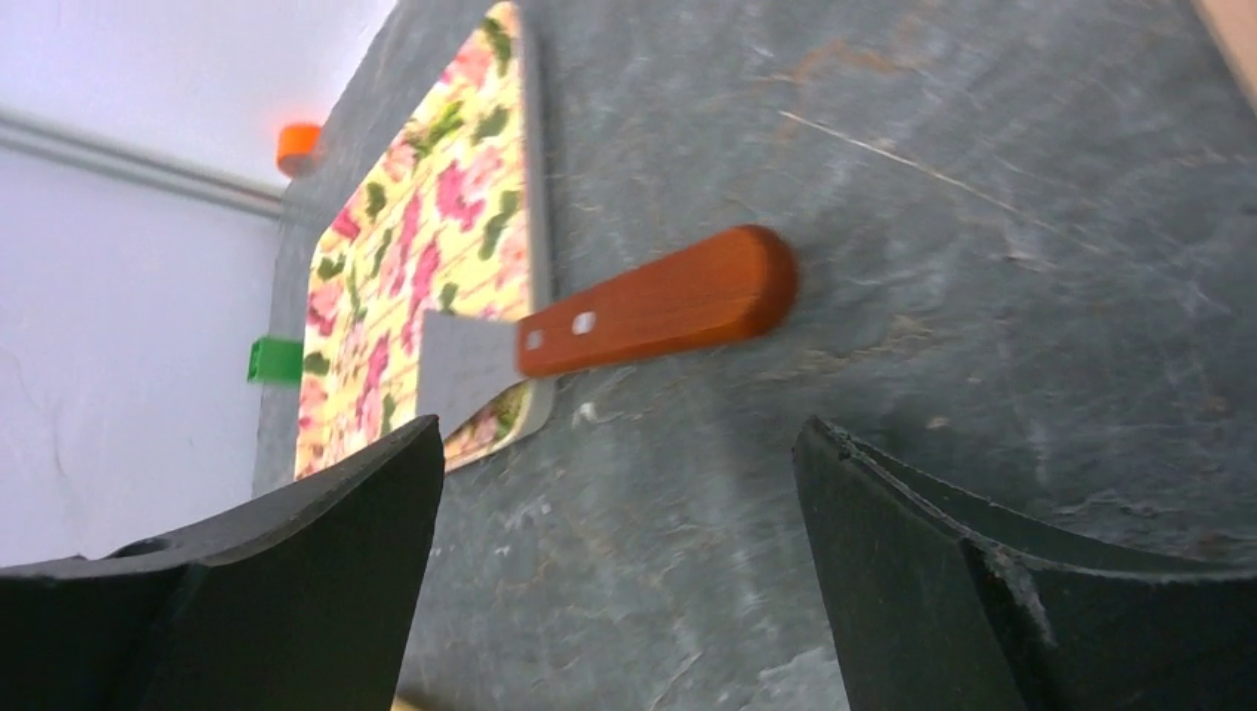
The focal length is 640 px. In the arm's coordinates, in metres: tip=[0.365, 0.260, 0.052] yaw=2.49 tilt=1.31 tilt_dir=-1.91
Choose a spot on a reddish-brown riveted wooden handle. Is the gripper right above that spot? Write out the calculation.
Reddish-brown riveted wooden handle: pixel (704, 296)
Going straight down, the gripper lands at: (736, 446)
Offset right in the image ≈ 0.020 m (measured in the arm's xy plane; from this camera angle, the point appears left of the landing spot)
Offset up in the image ≈ 0.030 m
Image right, in the arm's axes = (cos(yaw), sin(yaw)) = (cos(2.49), sin(2.49)) = (-0.795, 0.606)
Image up, in the arm's axes = (-sin(yaw), cos(yaw)) = (-0.606, -0.795)
Move = offset right * image right + offset up * image up = 0.020 * (-0.795, 0.606) + 0.030 * (-0.606, -0.795) = (-0.034, -0.012) m
New position = tip + move = (0.365, 0.260) + (-0.034, -0.012) = (0.331, 0.248) m
Length of the move = sqrt((-0.034)^2 + (-0.012)^2) = 0.036 m
Lined up (within 0.02 m)? 0.036 >= 0.02, so no
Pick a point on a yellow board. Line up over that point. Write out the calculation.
Yellow board: pixel (426, 245)
Going straight down, the gripper lands at: (736, 446)
Offset right in the image ≈ -0.200 m
Offset up in the image ≈ 0.130 m
Image right, in the arm's axes = (cos(yaw), sin(yaw)) = (cos(2.49), sin(2.49)) = (-0.795, 0.606)
Image up, in the arm's axes = (-sin(yaw), cos(yaw)) = (-0.606, -0.795)
Move = offset right * image right + offset up * image up = -0.200 * (-0.795, 0.606) + 0.130 * (-0.606, -0.795) = (0.080, -0.225) m
New position = tip + move = (0.365, 0.260) + (0.080, -0.225) = (0.445, 0.035) m
Length of the move = sqrt(0.080^2 + (-0.225)^2) = 0.239 m
Lined up already (within 0.02 m)? 0.239 >= 0.02, so no
